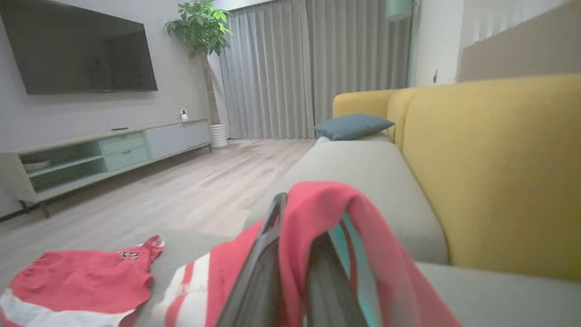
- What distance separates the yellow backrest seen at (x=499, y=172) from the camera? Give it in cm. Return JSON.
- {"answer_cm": 40.4}
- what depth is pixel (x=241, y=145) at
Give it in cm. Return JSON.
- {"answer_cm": 367.0}
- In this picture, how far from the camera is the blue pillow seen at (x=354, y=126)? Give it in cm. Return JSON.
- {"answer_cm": 162.6}
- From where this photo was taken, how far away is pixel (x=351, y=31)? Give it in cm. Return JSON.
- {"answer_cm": 318.8}
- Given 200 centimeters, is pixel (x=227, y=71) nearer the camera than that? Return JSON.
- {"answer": false}
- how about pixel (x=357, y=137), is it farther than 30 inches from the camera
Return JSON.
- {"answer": true}
